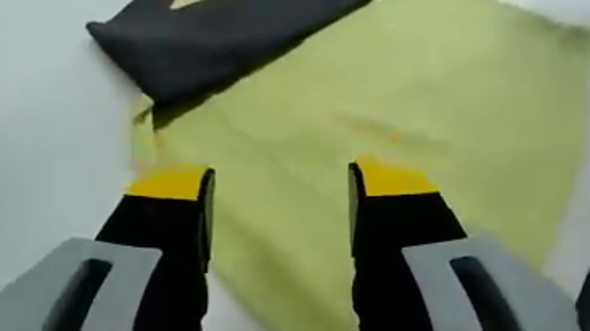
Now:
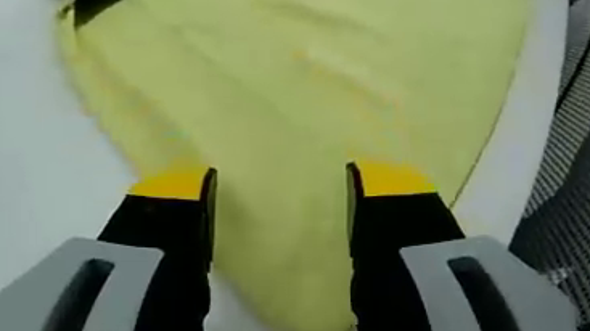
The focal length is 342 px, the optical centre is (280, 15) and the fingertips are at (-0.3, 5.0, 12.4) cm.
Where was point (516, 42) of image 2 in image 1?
[578, 155]
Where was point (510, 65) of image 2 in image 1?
[571, 180]
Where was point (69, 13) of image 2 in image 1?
[147, 118]
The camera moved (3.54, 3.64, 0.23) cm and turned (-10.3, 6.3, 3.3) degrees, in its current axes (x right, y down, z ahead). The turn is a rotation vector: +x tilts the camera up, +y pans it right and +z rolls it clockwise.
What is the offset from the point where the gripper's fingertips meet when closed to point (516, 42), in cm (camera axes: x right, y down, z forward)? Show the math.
Same point in image 1: (578, 155)
Lens distortion: too large to triangulate
Depth by eye ~ 18.5 cm
Right of the camera ~ 15.6 cm
Down from the camera ~ 1.8 cm
Offset = (right, down, depth) - fingertips = (15.6, 1.8, 18.5) - (-0.3, 5.0, 12.4) = (15.9, -3.2, 6.1) cm
If I closed now, would that point be between the fingertips? no
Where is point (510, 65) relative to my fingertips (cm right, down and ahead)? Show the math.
Same point in image 1: (571, 180)
Lens distortion: too large to triangulate
Depth by eye ~ 17.2 cm
Right of the camera ~ 14.0 cm
Down from the camera ~ 3.0 cm
Offset = (right, down, depth) - fingertips = (14.0, 3.0, 17.2) - (-0.3, 5.0, 12.4) = (14.3, -2.0, 4.8) cm
If I closed now, would that point be between the fingertips? no
